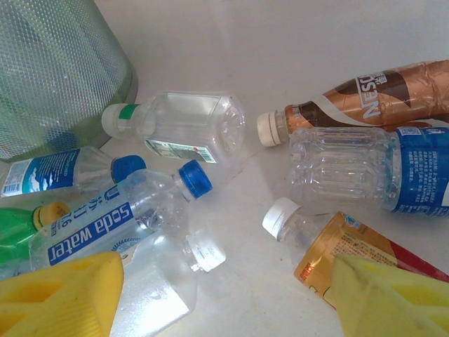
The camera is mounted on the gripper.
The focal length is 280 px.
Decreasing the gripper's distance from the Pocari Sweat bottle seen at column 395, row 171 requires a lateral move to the right.
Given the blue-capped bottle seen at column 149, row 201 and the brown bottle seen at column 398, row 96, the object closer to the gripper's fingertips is the blue-capped bottle.
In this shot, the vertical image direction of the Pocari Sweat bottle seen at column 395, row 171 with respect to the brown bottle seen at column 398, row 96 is down.
